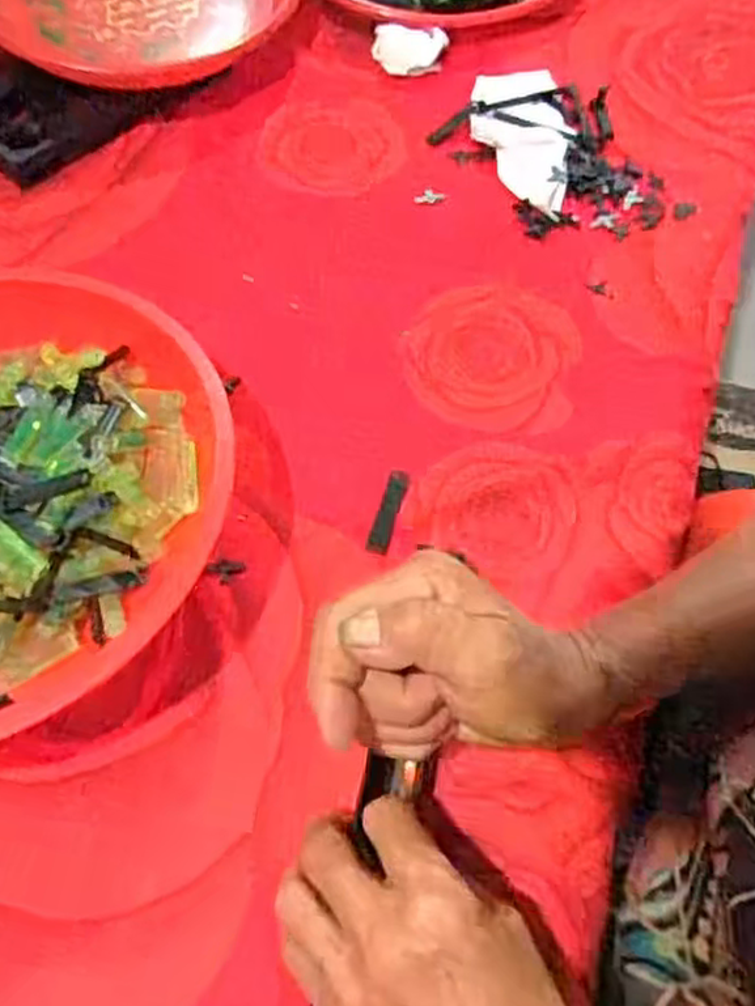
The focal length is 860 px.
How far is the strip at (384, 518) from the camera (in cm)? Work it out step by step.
Edge pixels: (401, 471), (374, 554)
Actual size ≈ 4.5 cm
Size in pixels = √((401 − 374)² + (554 − 471)²) = 87 px
Distance from the camera = focal length × actual size / size in pixels = 860 × 4.5 / 87 = 44.5 cm
